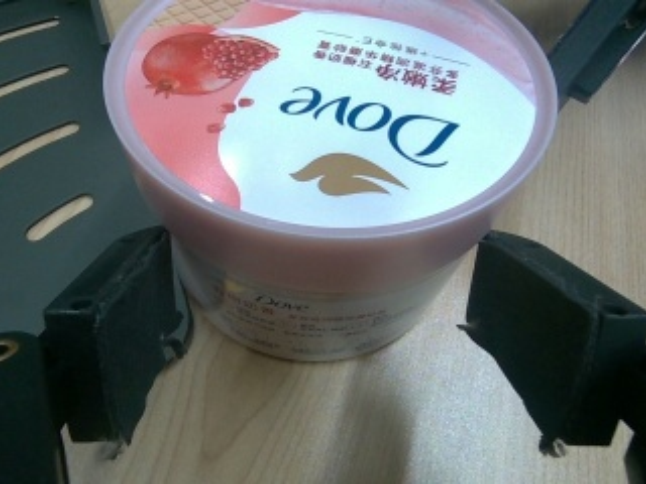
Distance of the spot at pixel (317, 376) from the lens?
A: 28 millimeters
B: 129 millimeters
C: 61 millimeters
B
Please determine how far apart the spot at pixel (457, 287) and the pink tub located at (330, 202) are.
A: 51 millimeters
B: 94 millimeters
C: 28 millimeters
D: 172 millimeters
B
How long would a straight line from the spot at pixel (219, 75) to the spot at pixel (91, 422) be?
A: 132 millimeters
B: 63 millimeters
B
